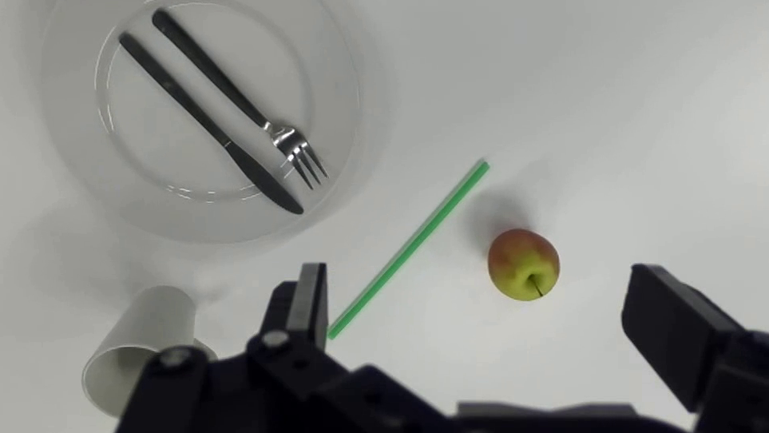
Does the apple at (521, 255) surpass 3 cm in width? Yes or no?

yes

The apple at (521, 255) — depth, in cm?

Roughly 51.0 cm.

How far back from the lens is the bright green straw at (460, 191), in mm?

Somewhere near 534 mm.

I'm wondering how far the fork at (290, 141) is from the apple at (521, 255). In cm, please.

Estimated: 23.6 cm.

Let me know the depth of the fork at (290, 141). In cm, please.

Close to 48.0 cm.

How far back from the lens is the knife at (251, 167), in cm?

Around 48.1 cm.

